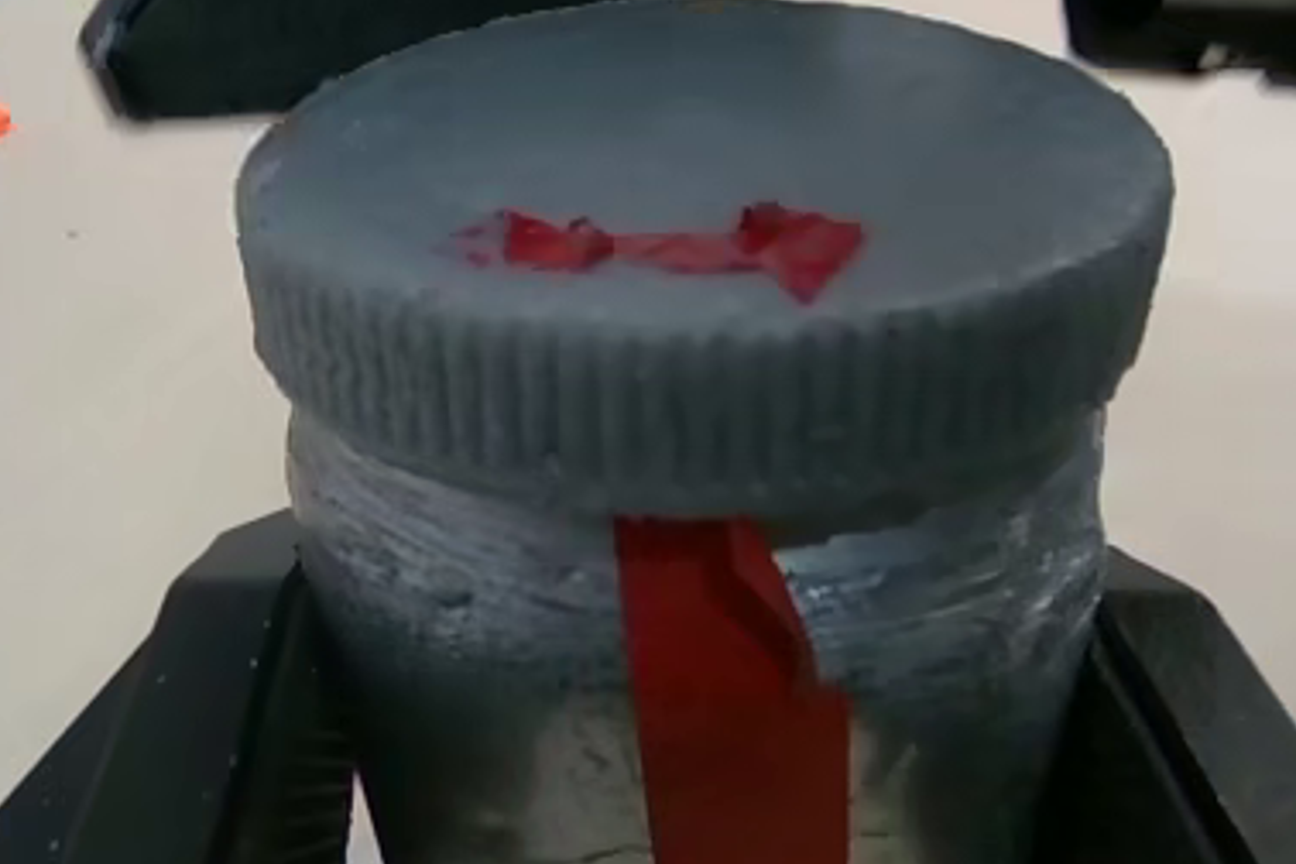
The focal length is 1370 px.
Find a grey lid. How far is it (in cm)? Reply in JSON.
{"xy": [1006, 186], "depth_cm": 6.5}
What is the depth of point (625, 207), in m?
0.07
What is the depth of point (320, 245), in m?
0.06
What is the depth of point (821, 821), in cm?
6.6
